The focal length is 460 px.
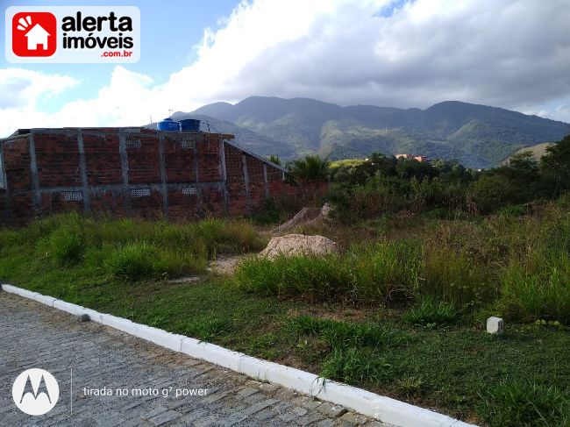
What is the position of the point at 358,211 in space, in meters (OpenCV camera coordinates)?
(2.38, -0.06, 15.04)

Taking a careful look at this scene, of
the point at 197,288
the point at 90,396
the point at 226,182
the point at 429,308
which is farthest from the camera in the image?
the point at 226,182

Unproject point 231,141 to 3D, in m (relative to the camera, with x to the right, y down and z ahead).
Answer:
(-2.53, -3.43, 22.11)

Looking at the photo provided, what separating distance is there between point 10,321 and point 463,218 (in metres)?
7.92

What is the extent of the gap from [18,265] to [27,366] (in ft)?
22.3

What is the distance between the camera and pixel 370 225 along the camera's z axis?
12.5 m

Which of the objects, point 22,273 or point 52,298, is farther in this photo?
point 22,273

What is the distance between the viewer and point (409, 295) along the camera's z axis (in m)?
5.39

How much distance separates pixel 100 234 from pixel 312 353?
820 centimetres

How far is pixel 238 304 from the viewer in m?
6.02

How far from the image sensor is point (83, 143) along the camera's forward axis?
1817 cm

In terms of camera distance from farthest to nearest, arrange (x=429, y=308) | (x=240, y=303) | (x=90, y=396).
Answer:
1. (x=240, y=303)
2. (x=429, y=308)
3. (x=90, y=396)

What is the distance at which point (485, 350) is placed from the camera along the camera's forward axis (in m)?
3.96

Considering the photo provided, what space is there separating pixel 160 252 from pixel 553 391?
23.9 ft

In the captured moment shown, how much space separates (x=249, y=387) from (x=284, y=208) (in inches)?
683

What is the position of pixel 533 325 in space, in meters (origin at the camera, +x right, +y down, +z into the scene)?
(2.36, 1.06, 4.39)

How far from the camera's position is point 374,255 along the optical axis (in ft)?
19.3

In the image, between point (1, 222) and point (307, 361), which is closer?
point (307, 361)

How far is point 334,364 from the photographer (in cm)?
387

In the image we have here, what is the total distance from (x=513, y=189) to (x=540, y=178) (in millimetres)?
3704

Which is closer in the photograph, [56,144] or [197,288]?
[197,288]

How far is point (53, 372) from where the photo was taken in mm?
4617

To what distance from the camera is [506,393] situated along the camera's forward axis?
121 inches
